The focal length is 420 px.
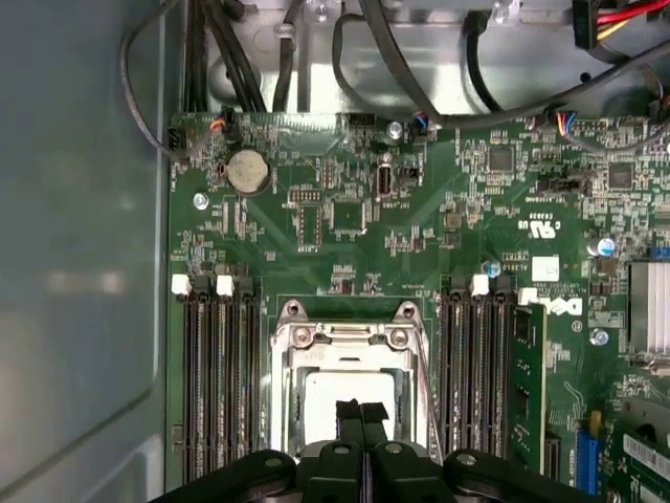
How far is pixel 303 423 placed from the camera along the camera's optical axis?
19.6 centimetres

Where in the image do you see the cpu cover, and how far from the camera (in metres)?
(340, 339), 0.196 metres

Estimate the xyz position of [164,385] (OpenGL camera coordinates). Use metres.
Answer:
(-0.084, -0.063, -0.203)

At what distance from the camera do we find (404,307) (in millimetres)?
200

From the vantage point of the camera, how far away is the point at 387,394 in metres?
0.194

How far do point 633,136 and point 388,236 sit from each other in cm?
12.9

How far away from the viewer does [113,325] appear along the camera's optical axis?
0.162m

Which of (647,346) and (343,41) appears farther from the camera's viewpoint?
(343,41)

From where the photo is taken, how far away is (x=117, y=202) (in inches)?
6.48

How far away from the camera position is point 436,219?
0.201 metres

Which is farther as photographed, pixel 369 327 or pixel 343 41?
pixel 343 41

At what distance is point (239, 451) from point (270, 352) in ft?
0.166

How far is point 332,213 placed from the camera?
20.2 cm

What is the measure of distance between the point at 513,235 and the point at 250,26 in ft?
0.575

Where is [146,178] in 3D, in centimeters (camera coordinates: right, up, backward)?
(-8.6, 3.6, -18.6)

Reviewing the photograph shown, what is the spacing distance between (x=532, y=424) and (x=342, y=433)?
94 millimetres

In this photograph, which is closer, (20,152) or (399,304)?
(20,152)

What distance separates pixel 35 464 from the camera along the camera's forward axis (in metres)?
0.121
